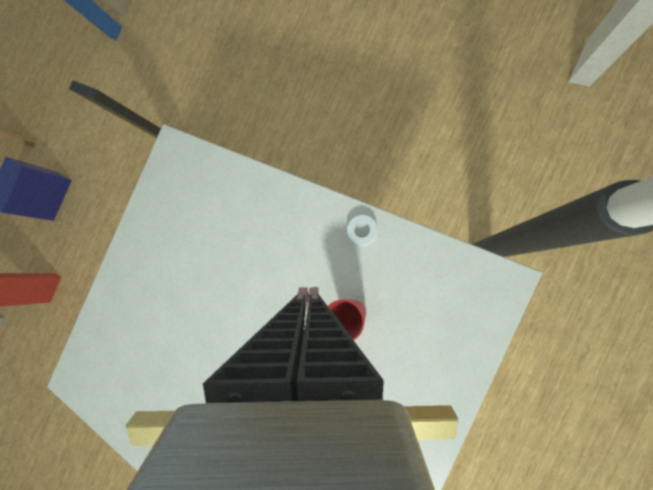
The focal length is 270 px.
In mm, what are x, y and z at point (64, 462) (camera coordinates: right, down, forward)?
(-1681, 1395, 1747)

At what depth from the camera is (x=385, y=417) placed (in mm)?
71

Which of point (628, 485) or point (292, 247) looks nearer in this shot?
point (292, 247)

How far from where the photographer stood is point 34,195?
72.80 inches

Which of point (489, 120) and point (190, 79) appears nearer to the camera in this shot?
point (489, 120)

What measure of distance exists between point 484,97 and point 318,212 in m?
1.25

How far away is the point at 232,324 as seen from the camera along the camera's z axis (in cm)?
61.1

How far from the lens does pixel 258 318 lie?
597 millimetres

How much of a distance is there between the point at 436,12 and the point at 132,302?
1.88 m

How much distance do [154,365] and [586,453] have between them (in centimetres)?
159.3

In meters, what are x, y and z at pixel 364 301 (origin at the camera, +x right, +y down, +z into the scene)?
(0.075, 0.113, 0.541)

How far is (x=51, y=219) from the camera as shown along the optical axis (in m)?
1.98

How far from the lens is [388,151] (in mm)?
1408

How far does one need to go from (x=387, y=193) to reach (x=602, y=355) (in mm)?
1104

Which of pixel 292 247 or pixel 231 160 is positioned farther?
pixel 231 160

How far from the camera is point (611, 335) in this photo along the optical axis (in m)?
1.09

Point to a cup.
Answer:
[350, 315]

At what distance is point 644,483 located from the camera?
1022 mm
